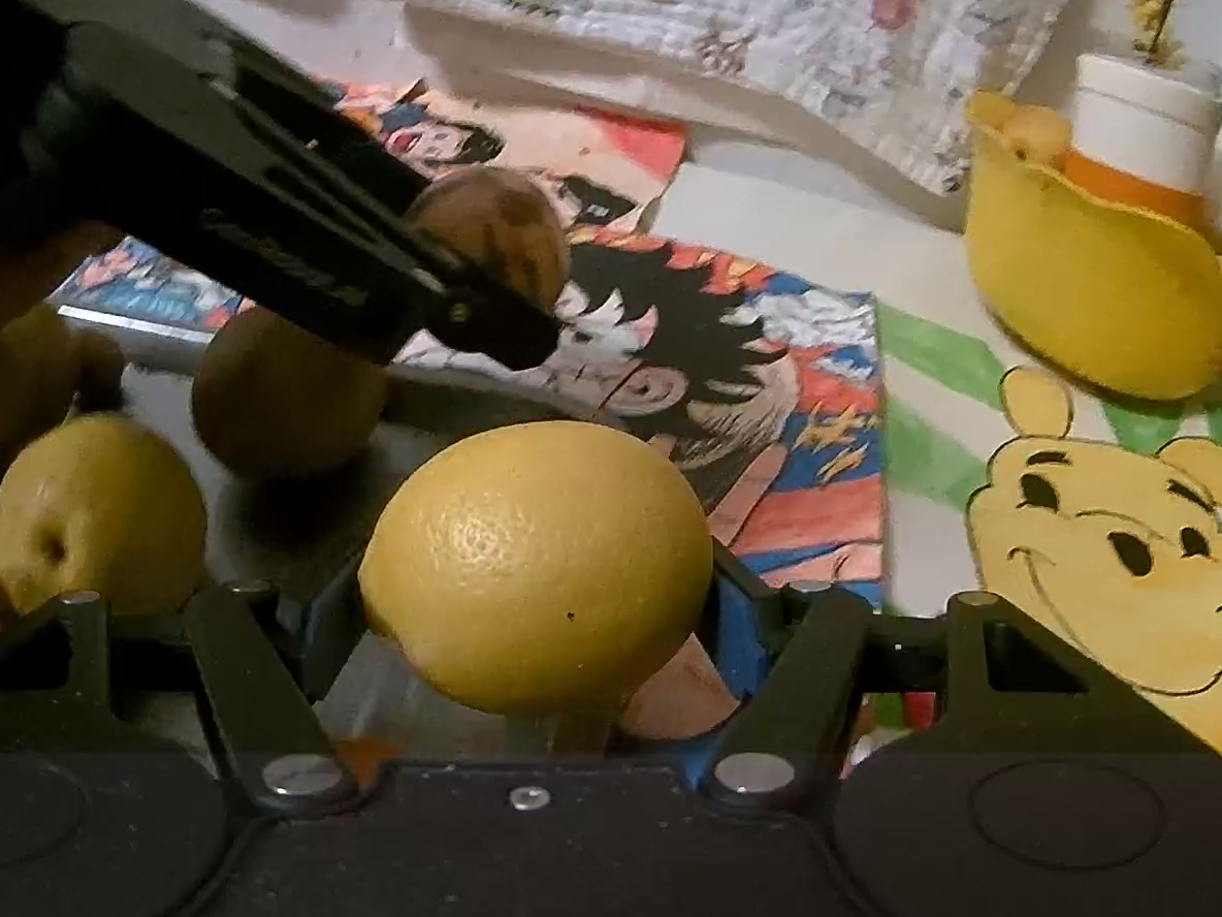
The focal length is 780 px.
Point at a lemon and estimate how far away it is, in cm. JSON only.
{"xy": [535, 569], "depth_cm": 10.8}
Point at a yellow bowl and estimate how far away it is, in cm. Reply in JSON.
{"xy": [1120, 294], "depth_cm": 26.6}
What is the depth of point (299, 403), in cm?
20.9
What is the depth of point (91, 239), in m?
0.151
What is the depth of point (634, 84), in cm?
48.5
